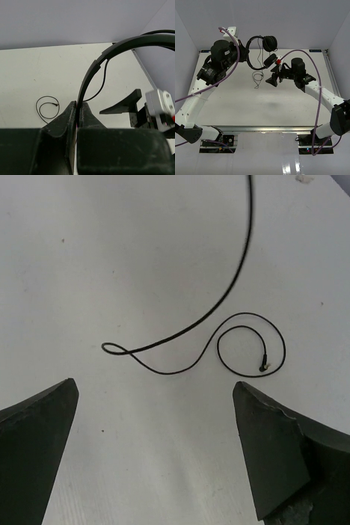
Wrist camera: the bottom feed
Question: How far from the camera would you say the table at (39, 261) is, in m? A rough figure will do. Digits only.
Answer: 0.47

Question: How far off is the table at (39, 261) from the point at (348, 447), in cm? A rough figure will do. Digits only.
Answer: 51

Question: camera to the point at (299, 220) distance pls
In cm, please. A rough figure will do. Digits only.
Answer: 49

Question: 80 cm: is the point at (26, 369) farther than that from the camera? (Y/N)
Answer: N.

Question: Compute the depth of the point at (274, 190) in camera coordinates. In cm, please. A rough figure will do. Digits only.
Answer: 52

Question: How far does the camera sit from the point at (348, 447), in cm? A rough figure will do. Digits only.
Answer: 7

